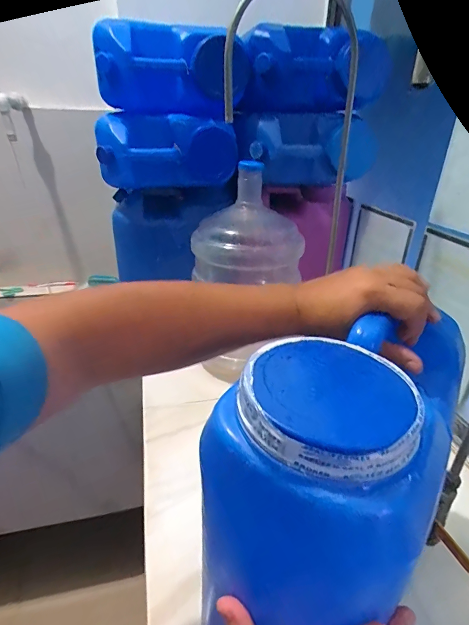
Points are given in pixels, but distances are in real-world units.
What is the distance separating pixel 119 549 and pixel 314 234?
1.251 metres

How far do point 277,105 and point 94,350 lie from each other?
823 millimetres

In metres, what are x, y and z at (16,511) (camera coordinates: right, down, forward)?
(-0.641, 0.584, 1.073)

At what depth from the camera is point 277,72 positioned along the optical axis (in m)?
0.829

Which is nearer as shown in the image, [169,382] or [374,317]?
[374,317]

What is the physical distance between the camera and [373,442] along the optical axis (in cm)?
20.7

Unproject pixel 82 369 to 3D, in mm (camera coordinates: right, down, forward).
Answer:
(-129, 48, 309)

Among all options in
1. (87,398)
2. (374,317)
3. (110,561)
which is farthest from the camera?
(110,561)

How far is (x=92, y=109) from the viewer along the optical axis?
126.1cm

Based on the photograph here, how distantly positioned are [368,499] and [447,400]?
206mm

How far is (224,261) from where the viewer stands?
792 mm

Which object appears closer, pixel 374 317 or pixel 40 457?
pixel 374 317

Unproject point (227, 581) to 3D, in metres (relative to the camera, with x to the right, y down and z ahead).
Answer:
(-0.006, 0.237, 0.321)

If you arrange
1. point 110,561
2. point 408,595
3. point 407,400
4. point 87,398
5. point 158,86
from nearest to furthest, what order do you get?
point 407,400, point 408,595, point 158,86, point 87,398, point 110,561

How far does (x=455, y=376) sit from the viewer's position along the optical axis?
0.384 metres

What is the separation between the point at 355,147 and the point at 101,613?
1653 mm

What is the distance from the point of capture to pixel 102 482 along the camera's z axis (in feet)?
3.724

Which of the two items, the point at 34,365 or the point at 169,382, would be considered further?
the point at 169,382

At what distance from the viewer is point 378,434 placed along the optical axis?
0.702ft

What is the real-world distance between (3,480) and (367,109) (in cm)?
137.0

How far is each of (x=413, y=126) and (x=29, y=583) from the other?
1770mm

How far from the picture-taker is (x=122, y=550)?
127.7 cm

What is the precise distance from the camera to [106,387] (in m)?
1.010
